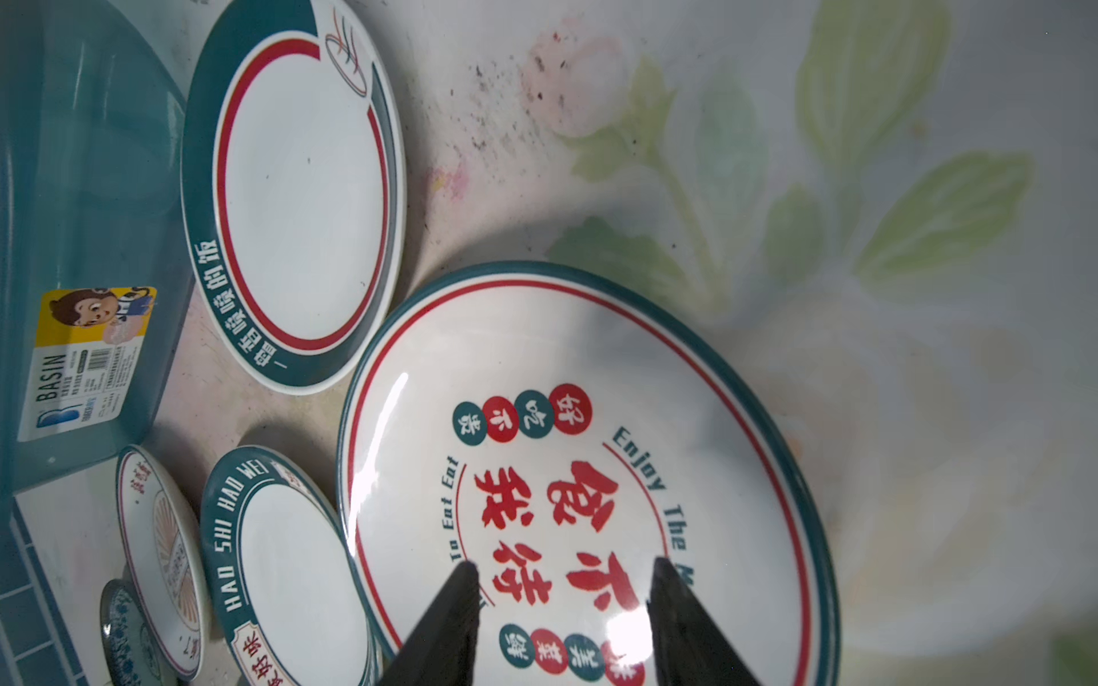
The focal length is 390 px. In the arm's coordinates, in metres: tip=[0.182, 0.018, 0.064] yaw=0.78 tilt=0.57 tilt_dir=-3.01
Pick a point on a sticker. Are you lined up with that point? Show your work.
Sticker: at (93, 322)
Spot straight below the gripper: (619, 485)
Gap right in the image ≈ -0.333 m
Gap up in the image ≈ 0.048 m
Image right, in the arm's axes = (cos(yaw), sin(yaw)) = (cos(0.78), sin(0.78)) = (0.711, 0.703)
Image up, in the arm's axes = (-sin(yaw), cos(yaw)) = (-0.703, 0.711)
Move = gap right × image right + gap up × image up = -0.333 × (0.711, 0.703) + 0.048 × (-0.703, 0.711) = (-0.271, -0.200) m
New position = tip + move = (0.182, 0.018) + (-0.271, -0.200) = (-0.089, -0.182) m
Distance to move = √((-0.271)² + (-0.200)²) = 0.337 m
Lined up (within 0.02 m)? 0.337 ≥ 0.02, so no
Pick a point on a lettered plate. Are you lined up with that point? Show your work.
Lettered plate: at (291, 132)
Spot straight below the gripper: (619, 485)
Gap right in the image ≈ -0.185 m
Gap up in the image ≈ 0.145 m
Image right, in the arm's axes = (cos(yaw), sin(yaw)) = (cos(0.78), sin(0.78)) = (0.711, 0.703)
Image up, in the arm's axes = (-sin(yaw), cos(yaw)) = (-0.703, 0.711)
Move = gap right × image right + gap up × image up = -0.185 × (0.711, 0.703) + 0.145 × (-0.703, 0.711) = (-0.233, -0.027) m
New position = tip + move = (0.182, 0.018) + (-0.233, -0.027) = (-0.051, -0.009) m
Distance to move = √((-0.233)² + (-0.027)²) = 0.235 m
Lined up (within 0.02 m)? 0.235 ≥ 0.02, so no
